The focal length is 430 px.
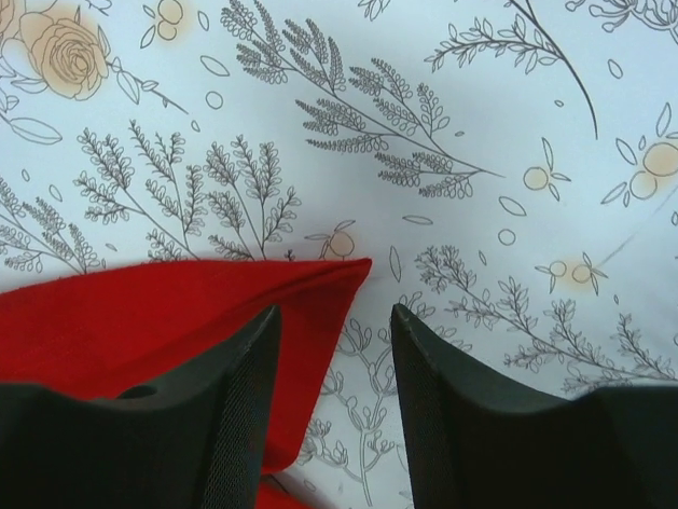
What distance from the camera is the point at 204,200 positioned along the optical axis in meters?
0.16

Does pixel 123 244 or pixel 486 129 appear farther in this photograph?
pixel 123 244

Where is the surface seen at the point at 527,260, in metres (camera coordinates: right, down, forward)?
(0.070, 0.002, 0.156)

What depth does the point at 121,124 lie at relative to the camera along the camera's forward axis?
156 millimetres

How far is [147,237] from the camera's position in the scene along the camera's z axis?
16.6 cm

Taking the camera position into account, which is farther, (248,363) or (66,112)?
(66,112)

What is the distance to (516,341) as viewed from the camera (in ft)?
0.54

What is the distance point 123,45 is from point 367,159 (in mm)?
95

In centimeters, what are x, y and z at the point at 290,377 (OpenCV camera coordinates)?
(-2.0, 5.1, 17.3)

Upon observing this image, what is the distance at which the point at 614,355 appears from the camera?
0.533ft

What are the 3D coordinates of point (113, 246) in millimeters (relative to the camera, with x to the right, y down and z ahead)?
(-90, -3, 168)

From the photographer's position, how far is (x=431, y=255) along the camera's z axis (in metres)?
0.16

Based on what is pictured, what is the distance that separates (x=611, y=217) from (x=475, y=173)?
51 millimetres

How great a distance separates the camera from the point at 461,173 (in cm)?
15.0

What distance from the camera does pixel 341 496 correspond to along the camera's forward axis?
189 millimetres

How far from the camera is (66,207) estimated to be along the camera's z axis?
166mm

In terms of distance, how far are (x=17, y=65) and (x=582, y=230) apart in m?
0.21

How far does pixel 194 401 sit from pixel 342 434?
0.13m

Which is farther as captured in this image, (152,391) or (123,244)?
(123,244)

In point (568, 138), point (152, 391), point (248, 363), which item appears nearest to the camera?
point (152, 391)

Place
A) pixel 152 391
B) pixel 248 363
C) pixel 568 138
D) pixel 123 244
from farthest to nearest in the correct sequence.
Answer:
1. pixel 123 244
2. pixel 568 138
3. pixel 248 363
4. pixel 152 391

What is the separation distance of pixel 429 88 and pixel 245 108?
0.213 ft
